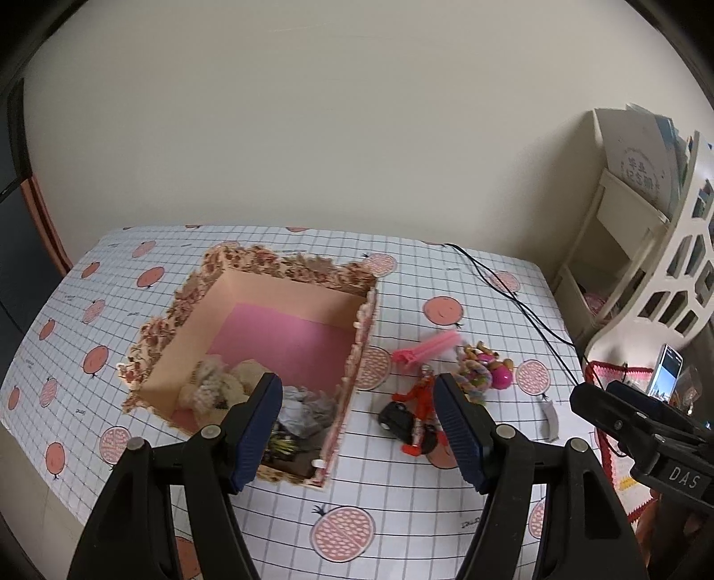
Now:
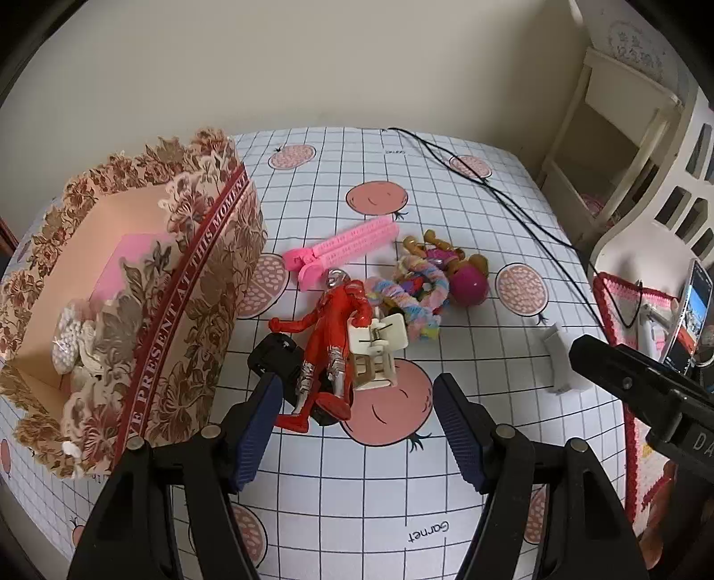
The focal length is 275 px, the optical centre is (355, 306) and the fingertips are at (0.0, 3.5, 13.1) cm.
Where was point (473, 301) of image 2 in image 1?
[503, 387]
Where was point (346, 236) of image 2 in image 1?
[430, 342]
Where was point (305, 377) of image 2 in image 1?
[416, 427]
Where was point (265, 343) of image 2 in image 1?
[387, 407]
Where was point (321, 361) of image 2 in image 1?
[426, 418]
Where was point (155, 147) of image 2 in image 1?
[308, 258]
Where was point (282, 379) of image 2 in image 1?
[400, 428]
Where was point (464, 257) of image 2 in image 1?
[499, 358]
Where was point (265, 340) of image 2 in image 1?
[388, 405]
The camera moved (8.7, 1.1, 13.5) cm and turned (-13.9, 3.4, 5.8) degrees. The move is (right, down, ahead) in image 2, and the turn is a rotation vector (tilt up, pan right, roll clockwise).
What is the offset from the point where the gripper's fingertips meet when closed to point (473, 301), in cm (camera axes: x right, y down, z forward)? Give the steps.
In image 1: (503, 387)
Lens distortion: too large to triangulate
Estimated depth ≈ 20.3 cm
Right of the camera ≈ 9.3 cm
Down from the camera ≈ -0.4 cm
From the fingertips = (right, down, depth) − fingertips = (9.3, -0.4, 20.3) − (0.0, 3.5, 13.1) = (9.3, -3.9, 7.2) cm
Between the fingers? no
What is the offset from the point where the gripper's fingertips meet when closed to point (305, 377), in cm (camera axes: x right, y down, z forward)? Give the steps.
In image 1: (416, 427)
Lens distortion: too large to triangulate
Estimated depth ≈ 15.1 cm
Right of the camera ≈ -2.9 cm
Down from the camera ≈ 4.0 cm
From the fingertips = (right, down, depth) − fingertips = (-2.9, 4.0, 15.1) − (0.0, 3.5, 13.1) = (-2.9, 0.5, 2.0) cm
Between the fingers? no
